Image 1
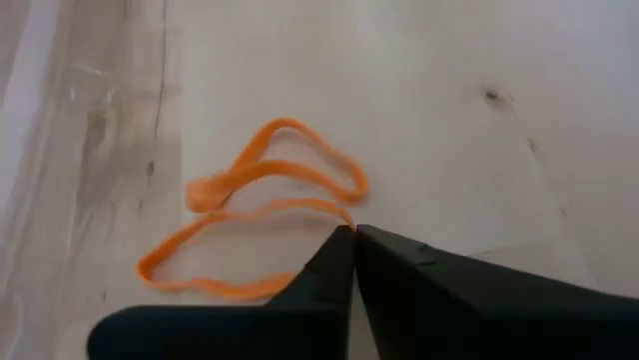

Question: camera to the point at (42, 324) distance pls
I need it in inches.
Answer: approx. 4.3 inches

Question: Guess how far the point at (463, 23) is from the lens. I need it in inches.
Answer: approx. 5.5 inches

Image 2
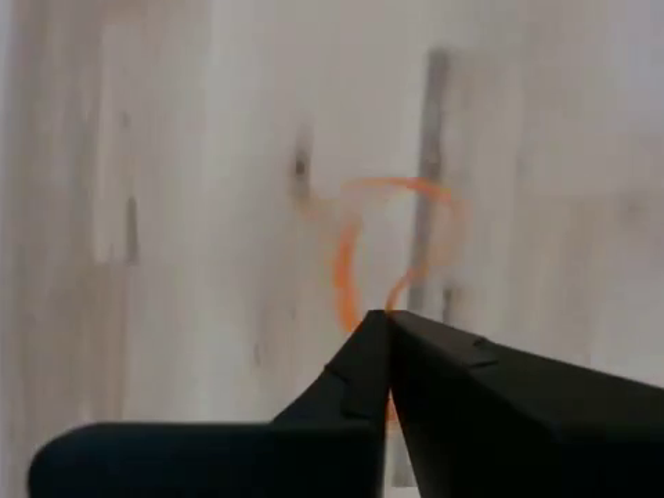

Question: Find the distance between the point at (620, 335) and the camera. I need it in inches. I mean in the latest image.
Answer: approx. 7.8 inches

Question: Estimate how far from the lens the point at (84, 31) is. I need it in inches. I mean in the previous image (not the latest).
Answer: approx. 6.4 inches

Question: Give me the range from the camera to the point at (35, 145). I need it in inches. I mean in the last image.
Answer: approx. 6.9 inches

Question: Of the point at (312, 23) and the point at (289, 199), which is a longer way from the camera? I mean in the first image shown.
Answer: the point at (312, 23)

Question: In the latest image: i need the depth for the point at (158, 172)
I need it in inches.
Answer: approx. 7.0 inches

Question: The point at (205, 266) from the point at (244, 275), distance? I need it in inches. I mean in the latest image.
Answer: approx. 0.6 inches

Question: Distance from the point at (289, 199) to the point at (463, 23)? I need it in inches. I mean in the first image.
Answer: approx. 4.2 inches

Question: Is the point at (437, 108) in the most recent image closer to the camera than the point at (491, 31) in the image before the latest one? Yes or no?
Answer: no

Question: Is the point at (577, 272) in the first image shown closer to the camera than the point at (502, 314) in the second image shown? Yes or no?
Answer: yes

